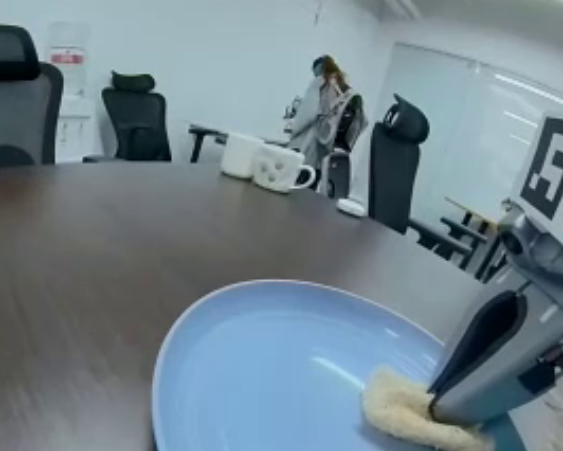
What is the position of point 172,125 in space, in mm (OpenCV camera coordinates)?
(-954, -960, 2935)

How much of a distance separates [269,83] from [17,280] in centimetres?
383.6

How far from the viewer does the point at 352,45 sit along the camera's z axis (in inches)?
179.86

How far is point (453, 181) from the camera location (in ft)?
15.49

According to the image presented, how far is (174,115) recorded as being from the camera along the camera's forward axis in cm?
292.7

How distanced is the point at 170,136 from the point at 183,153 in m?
0.21

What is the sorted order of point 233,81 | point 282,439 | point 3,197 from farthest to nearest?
point 233,81, point 3,197, point 282,439

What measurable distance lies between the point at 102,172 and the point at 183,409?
536 mm

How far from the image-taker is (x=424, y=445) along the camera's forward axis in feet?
0.60

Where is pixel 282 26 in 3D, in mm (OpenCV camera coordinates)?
(115, -2249, 3654)

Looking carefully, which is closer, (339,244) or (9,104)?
(339,244)

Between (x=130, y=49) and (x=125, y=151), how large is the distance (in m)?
1.02

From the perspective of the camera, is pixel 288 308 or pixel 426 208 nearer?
pixel 288 308

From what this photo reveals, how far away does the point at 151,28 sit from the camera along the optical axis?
258.6cm

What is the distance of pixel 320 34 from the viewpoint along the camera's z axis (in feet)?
13.46

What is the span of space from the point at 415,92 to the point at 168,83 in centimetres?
373.8

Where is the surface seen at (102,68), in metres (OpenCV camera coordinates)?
(-1.331, -1.360, 2.349)

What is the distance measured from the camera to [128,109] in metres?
2.45

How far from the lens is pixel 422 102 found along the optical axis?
4.95m

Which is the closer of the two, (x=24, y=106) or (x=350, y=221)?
(x=350, y=221)

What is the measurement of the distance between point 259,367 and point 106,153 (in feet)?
9.07

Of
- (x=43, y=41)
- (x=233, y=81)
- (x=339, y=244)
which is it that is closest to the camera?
(x=339, y=244)

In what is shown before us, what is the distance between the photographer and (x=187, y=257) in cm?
32.9
